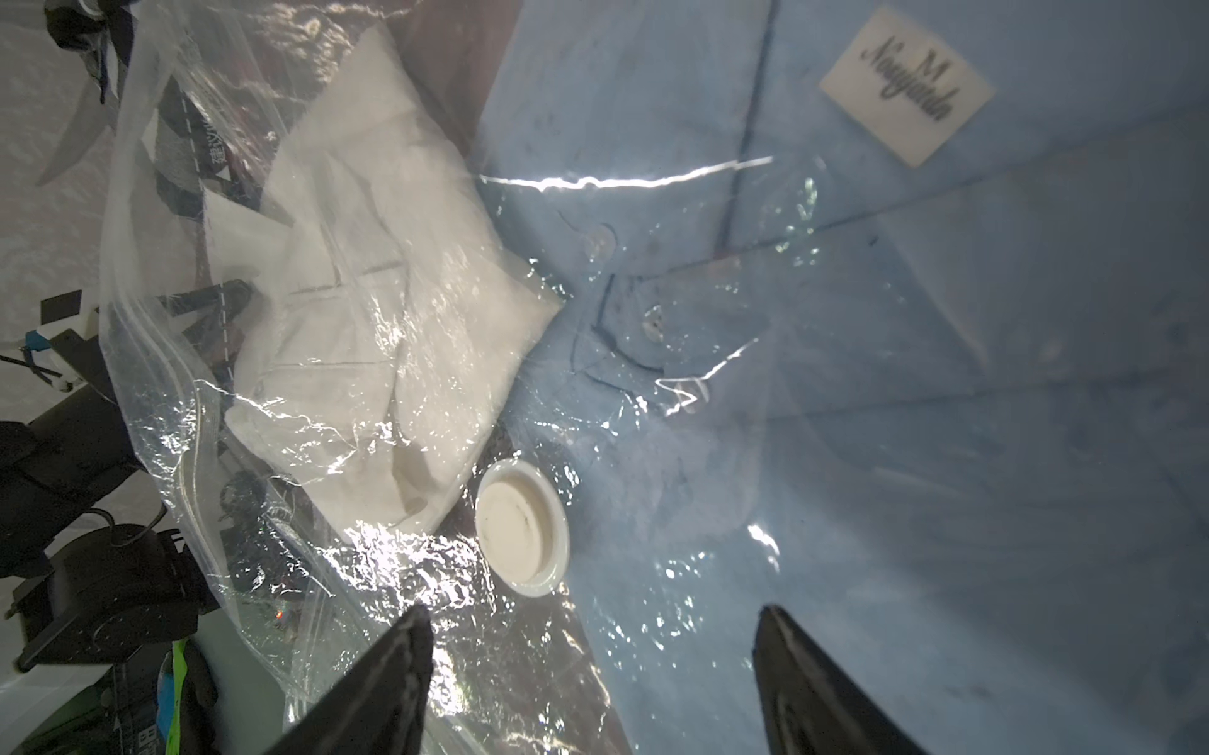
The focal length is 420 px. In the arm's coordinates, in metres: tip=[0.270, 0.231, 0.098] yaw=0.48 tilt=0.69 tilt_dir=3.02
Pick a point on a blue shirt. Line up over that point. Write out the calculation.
Blue shirt: at (949, 424)
Spot straight below the gripper: (704, 516)
Offset right in the image ≈ 0.065 m
Offset up in the image ≈ 0.038 m
Image right, in the arm's axes = (cos(yaw), sin(yaw)) = (cos(0.48), sin(0.48)) = (0.887, 0.462)
Image up, in the arm's axes = (-sin(yaw), cos(yaw)) = (-0.462, 0.887)
Move = offset right · image right + offset up · image up = 0.065 · (0.887, 0.462) + 0.038 · (-0.462, 0.887) = (0.040, 0.064) m
Goal = tip + move = (0.270, 0.231) + (0.040, 0.064) = (0.310, 0.295) m
Distance to move = √(0.040² + 0.064²) = 0.075 m
Lined up before moving (within 0.02 m)? 0.075 ≥ 0.02, so no
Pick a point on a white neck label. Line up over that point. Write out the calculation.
White neck label: at (905, 85)
Spot straight below the gripper: (704, 516)
Offset right in the image ≈ 0.051 m
Offset up in the image ≈ 0.118 m
Image right, in the arm's axes = (cos(yaw), sin(yaw)) = (cos(0.48), sin(0.48)) = (0.887, 0.462)
Image up, in the arm's axes = (-sin(yaw), cos(yaw)) = (-0.462, 0.887)
Move = offset right · image right + offset up · image up = 0.051 · (0.887, 0.462) + 0.118 · (-0.462, 0.887) = (-0.009, 0.128) m
Goal = tip + move = (0.270, 0.231) + (-0.009, 0.128) = (0.261, 0.359) m
Distance to move = √((-0.009)² + 0.128²) = 0.128 m
Lined up before moving (within 0.02 m)? 0.128 ≥ 0.02, so no
